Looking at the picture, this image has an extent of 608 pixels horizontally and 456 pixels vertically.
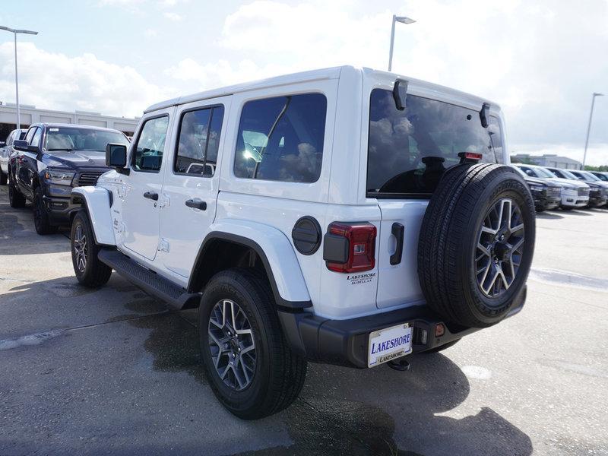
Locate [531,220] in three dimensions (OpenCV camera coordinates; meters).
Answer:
(1.39, -0.04, 2.83)

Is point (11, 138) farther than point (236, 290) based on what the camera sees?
Yes

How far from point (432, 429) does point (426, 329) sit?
75cm

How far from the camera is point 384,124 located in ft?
8.42

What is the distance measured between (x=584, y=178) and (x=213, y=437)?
24.3 meters

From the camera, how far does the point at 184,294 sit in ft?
11.0

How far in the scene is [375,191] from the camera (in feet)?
8.18

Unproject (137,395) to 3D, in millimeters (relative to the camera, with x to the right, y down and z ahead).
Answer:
(-1104, 1114, 3090)

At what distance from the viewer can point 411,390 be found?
11.0ft

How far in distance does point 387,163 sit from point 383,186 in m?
0.14

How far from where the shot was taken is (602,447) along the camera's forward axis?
2746 millimetres

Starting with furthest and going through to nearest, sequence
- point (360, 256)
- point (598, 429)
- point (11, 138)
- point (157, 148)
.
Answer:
1. point (11, 138)
2. point (157, 148)
3. point (598, 429)
4. point (360, 256)

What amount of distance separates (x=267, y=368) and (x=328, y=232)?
33.7 inches

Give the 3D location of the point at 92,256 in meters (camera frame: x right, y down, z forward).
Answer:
(-2.28, 0.31, 5.02)

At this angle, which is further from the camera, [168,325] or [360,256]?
[168,325]

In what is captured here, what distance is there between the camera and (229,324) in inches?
115

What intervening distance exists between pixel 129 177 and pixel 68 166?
4.04 m

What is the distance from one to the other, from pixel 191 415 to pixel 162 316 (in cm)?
180

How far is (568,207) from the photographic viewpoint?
60.1ft

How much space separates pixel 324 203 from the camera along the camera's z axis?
241 cm

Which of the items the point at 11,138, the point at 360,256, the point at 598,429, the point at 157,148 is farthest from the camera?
the point at 11,138

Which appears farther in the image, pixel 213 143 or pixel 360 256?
pixel 213 143

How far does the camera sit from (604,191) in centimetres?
2050
